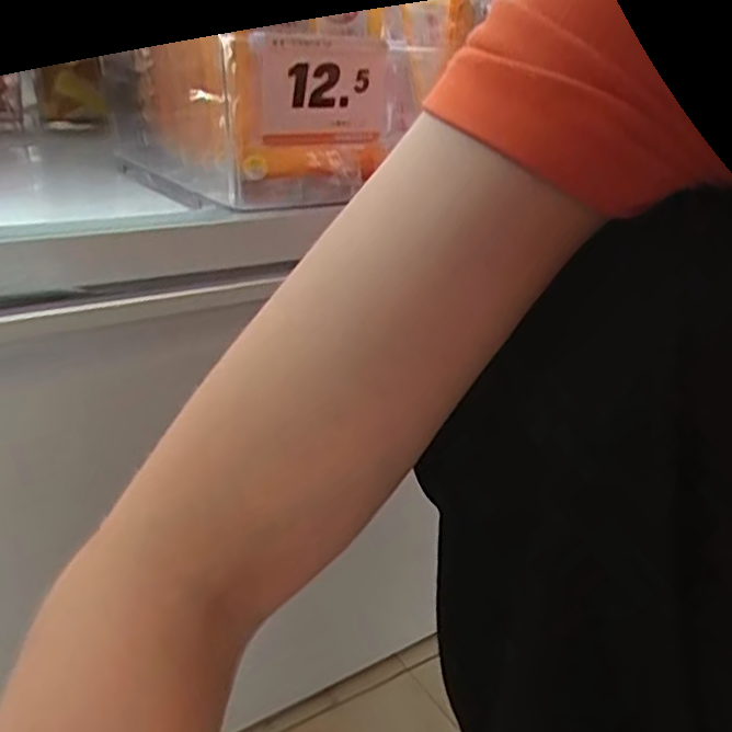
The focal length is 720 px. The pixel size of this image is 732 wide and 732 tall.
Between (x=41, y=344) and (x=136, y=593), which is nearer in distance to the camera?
(x=136, y=593)

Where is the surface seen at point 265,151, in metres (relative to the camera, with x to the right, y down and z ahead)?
(-0.058, -0.125, 0.419)

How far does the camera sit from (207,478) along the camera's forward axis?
0.205 meters

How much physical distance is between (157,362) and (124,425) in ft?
0.153

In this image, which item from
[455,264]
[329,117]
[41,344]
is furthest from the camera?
[329,117]

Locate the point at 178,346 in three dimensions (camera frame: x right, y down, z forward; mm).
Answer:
(-109, -11, 417)

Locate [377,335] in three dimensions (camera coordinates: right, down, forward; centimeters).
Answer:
(0.3, -0.8, 19.3)

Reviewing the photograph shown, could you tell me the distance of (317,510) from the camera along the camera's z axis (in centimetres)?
20.4

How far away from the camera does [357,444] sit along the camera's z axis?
7.78 inches

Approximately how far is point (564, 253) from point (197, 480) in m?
0.120

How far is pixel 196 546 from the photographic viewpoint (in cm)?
20.1

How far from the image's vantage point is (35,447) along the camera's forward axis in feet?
1.350

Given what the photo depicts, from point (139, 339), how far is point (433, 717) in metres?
0.367

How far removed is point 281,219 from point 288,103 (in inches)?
2.59

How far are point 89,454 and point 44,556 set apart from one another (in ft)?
0.240

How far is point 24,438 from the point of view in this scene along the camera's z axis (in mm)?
405

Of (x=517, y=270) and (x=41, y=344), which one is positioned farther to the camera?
(x=41, y=344)

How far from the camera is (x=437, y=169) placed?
20.9 centimetres

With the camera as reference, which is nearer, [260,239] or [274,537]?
[274,537]

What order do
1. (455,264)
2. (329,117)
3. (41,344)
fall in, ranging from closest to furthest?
1. (455,264)
2. (41,344)
3. (329,117)

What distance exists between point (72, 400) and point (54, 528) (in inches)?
3.49

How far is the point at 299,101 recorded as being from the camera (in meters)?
0.410

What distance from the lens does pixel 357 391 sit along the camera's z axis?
195 millimetres
